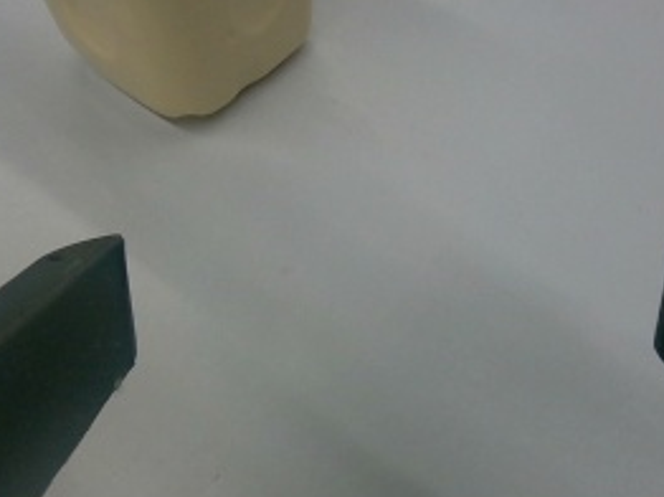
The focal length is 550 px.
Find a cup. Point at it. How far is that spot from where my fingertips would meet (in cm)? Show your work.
Where the fingertips would meet: at (384, 252), depth ≈ 11.2 cm
Cup: at (173, 3), depth ≈ 16.5 cm
Ahead = object depth - fingertip depth = 16.5 - 11.2 = 5.3 cm
Right of the fingertips ≈ -5.9 cm
Down from the fingertips ≈ -7.2 cm
Total distance = √(ahead² + right² + down²) = √(5.3² + (-5.9)² + (-7.2)²) = 10.7 cm
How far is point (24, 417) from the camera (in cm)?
6.5
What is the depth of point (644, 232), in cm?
19.8
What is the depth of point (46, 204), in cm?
19.5
